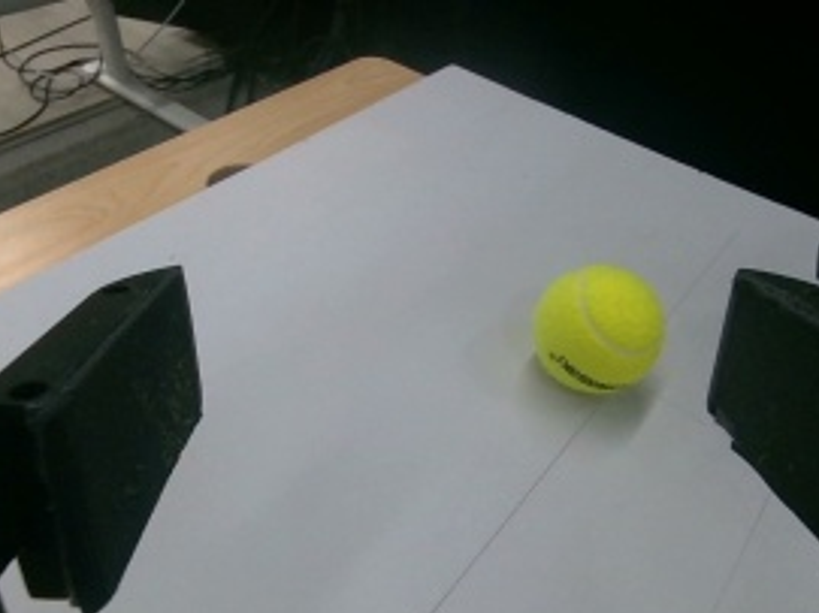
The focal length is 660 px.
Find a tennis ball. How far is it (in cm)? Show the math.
Position in the image: (599, 312)
Opposite edges: (536, 330), (663, 330)
Apparent span = 663 - 536 = 127 px
Real span ≈ 6.1 cm
Distance = focal length · real span / apparent span = 660 · 6.1 / 127 = 31.7 cm
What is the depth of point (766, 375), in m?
0.09
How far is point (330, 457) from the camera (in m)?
0.32
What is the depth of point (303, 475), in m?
0.31
